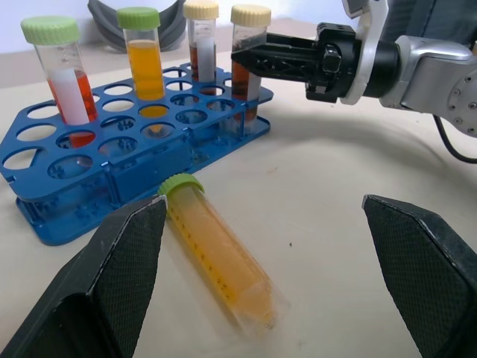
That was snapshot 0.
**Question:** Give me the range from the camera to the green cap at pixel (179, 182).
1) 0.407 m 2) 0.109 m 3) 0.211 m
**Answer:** 3

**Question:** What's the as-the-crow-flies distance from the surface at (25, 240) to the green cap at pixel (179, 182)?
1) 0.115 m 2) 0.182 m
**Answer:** 1

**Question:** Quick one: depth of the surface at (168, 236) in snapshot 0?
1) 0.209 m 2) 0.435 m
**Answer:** 1

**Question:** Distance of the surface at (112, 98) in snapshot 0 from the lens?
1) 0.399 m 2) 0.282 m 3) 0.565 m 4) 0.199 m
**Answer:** 2

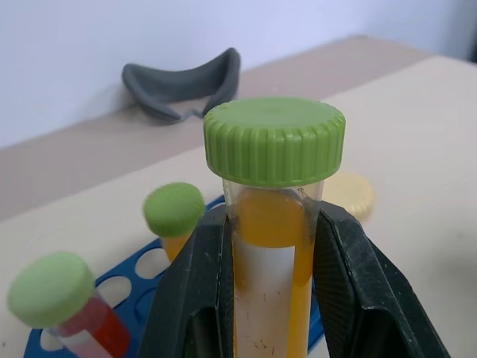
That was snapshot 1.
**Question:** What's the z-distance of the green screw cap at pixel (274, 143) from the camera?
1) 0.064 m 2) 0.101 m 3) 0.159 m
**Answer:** 1

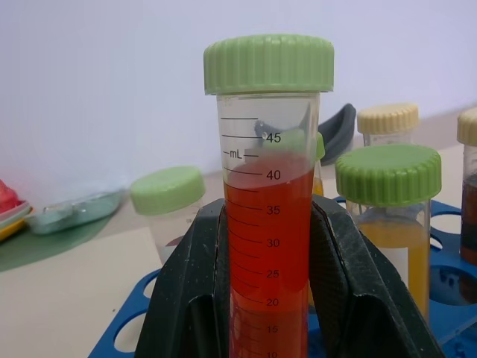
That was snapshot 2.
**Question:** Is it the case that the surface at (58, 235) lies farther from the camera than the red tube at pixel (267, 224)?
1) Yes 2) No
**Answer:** 1

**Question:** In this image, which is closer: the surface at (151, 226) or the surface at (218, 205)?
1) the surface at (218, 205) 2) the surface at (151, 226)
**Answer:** 1

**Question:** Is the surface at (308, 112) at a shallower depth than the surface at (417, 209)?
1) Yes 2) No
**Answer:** 1

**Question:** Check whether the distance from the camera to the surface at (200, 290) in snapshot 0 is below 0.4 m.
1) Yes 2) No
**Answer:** 1

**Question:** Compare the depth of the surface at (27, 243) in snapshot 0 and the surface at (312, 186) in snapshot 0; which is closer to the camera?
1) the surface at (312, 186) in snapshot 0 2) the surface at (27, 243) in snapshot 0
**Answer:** 2

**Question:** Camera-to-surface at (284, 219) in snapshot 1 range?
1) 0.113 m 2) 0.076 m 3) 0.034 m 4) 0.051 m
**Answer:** 2

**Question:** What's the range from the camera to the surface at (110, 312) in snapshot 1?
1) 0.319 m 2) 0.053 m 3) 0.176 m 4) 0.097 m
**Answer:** 3

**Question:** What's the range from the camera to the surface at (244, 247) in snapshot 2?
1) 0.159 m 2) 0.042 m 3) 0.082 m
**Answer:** 3

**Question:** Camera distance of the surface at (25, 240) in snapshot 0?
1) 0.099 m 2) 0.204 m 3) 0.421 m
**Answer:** 2

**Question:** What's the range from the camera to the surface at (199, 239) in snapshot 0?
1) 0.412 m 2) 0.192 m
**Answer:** 2

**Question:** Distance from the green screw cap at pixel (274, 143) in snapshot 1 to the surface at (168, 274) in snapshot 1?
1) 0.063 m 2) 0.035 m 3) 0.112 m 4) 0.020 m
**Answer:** 2

